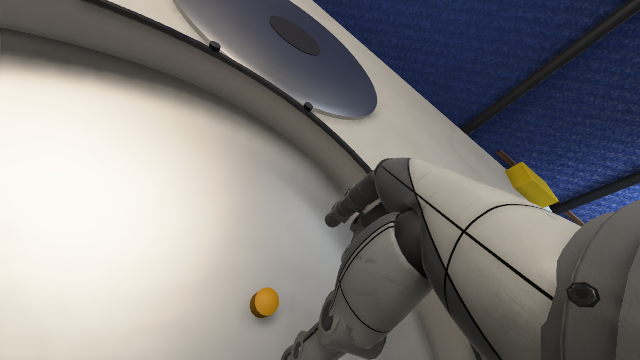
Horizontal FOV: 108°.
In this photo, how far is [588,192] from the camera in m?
1.683

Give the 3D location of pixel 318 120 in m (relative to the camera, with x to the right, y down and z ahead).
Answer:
(-0.003, -0.103, 0.404)

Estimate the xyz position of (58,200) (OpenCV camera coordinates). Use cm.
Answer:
(-24.5, 1.9, 22.0)

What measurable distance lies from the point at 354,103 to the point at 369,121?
7.9 cm

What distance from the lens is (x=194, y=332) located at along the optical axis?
0.218 m

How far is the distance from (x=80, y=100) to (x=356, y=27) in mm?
1634

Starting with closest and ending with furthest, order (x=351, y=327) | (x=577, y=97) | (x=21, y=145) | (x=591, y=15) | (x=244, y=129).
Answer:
1. (x=351, y=327)
2. (x=21, y=145)
3. (x=244, y=129)
4. (x=591, y=15)
5. (x=577, y=97)

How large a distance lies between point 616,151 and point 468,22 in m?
1.294

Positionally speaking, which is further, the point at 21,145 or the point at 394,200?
the point at 21,145

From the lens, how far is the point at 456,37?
1416 mm

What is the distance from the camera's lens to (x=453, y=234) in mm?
64

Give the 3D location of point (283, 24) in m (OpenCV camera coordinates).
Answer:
(-0.120, -0.512, 0.771)

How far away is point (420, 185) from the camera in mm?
89

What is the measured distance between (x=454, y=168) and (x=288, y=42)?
0.780 m

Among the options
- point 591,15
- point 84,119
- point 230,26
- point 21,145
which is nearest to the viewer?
point 21,145

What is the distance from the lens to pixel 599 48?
126.5 cm

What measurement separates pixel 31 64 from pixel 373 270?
44.2 cm

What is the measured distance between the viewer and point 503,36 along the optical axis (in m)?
1.351

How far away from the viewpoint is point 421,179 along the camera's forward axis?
0.302 ft

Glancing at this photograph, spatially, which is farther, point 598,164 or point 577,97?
point 598,164

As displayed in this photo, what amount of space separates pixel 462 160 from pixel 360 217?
1103 millimetres

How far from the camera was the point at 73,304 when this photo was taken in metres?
0.188
